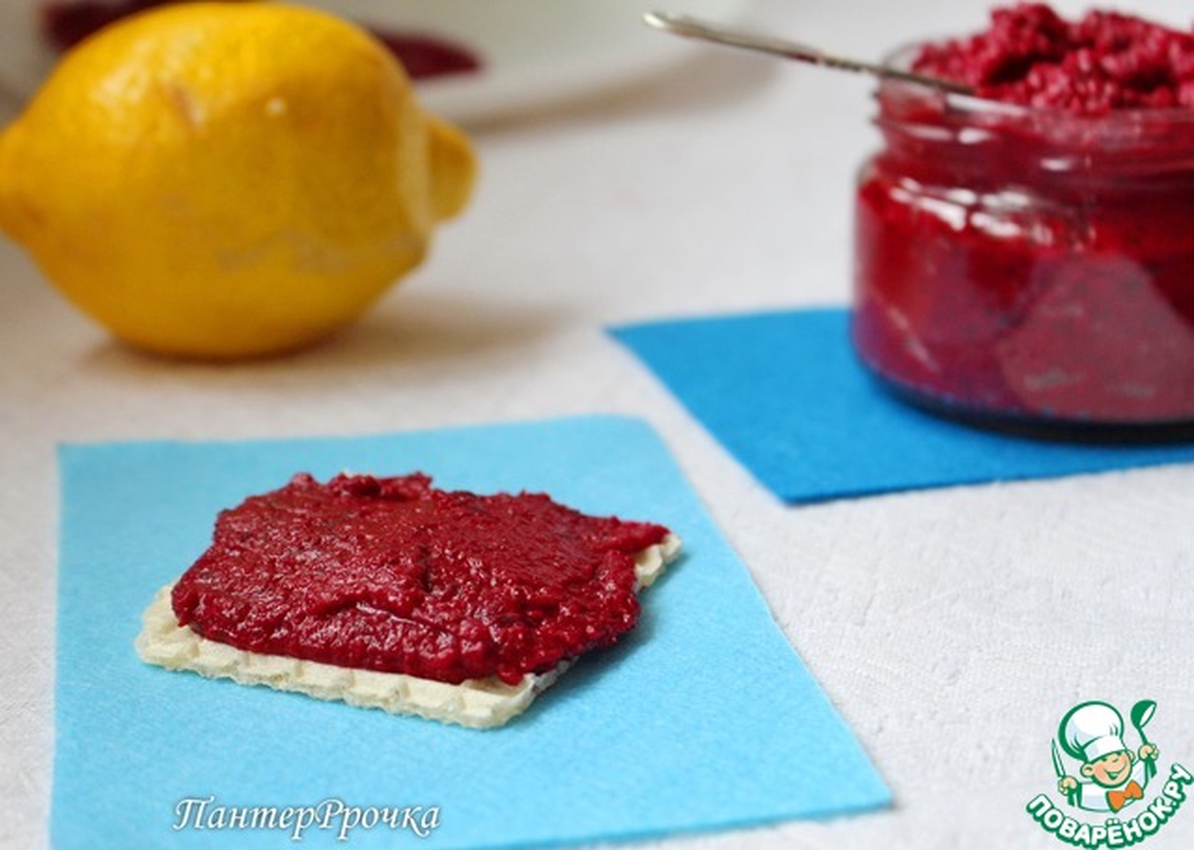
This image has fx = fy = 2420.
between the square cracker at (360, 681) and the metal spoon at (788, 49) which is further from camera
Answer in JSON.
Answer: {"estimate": "metal spoon"}
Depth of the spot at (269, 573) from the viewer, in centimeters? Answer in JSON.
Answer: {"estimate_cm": 39.4}
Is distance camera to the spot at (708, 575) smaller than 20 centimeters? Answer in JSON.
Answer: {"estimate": false}
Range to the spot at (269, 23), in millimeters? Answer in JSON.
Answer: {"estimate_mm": 500}
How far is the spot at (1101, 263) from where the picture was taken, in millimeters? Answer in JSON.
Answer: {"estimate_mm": 446}
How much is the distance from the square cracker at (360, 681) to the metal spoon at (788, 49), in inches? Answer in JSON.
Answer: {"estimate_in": 6.4}
